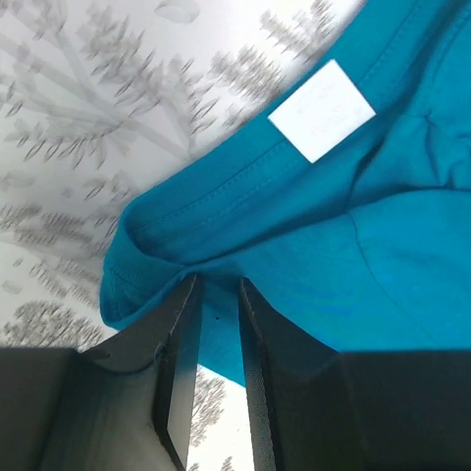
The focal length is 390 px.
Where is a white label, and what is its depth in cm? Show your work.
Pixel: (327, 108)
Endpoints: (288, 141), (355, 85)
Size in pixels = sqrt((355 - 288)^2 + (141 - 85)^2) = 87 px
True size: about 2.6 cm
Distance from the camera = focal length * true size / size in pixels = 390 * 2.6 / 87 = 11.7 cm
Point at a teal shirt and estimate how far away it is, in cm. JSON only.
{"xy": [396, 242], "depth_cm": 14.0}
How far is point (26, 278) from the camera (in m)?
0.15
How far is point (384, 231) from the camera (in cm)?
13.7
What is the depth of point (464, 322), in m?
0.16
